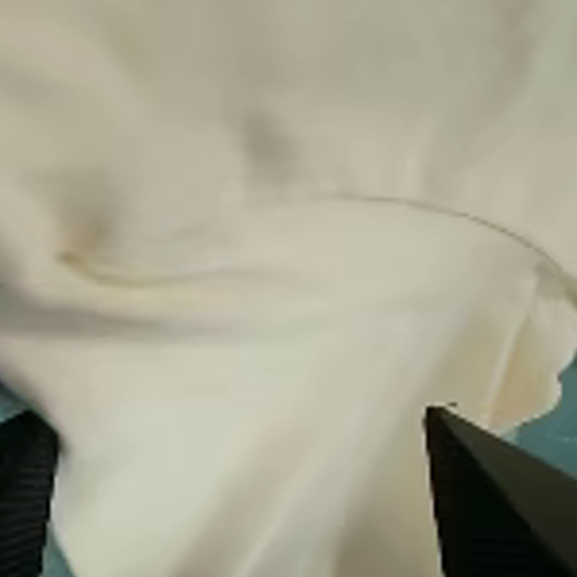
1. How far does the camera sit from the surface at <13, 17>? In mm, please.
About 128 mm
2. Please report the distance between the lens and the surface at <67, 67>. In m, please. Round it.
About 0.14 m
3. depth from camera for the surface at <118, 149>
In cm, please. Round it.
About 15 cm
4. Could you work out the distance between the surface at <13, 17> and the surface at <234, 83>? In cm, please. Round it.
About 4 cm
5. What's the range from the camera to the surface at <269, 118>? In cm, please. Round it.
About 17 cm
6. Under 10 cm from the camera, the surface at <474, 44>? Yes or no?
No
